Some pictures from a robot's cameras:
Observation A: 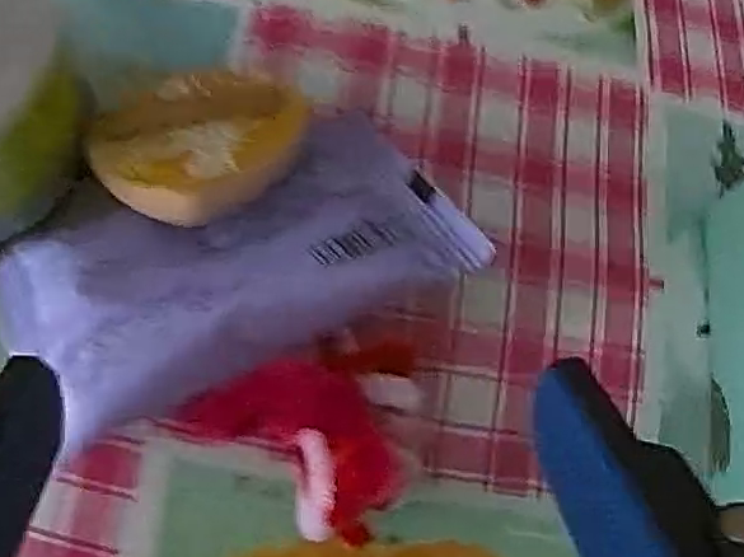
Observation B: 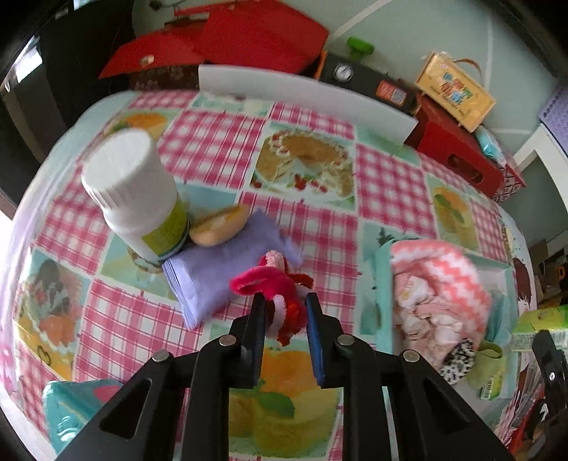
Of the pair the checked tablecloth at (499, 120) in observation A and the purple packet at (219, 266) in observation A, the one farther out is the checked tablecloth.
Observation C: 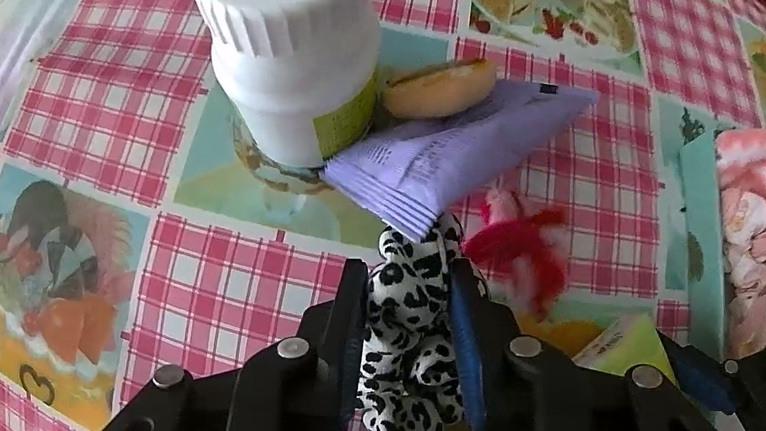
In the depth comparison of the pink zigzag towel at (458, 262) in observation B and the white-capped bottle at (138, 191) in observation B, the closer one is the white-capped bottle.
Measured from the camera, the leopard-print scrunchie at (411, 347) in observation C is 0.119 m away.
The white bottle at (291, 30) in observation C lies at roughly 0.092 m from the camera.
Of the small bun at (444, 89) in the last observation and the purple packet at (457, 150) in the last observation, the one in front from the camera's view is the purple packet.
